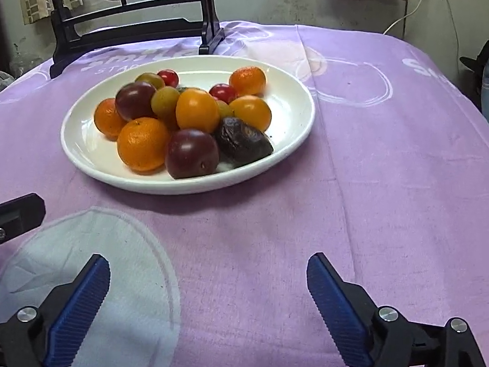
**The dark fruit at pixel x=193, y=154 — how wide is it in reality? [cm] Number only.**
3.5

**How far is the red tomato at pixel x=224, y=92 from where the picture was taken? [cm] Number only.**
27.5

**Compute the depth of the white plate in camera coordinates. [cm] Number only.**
25.3

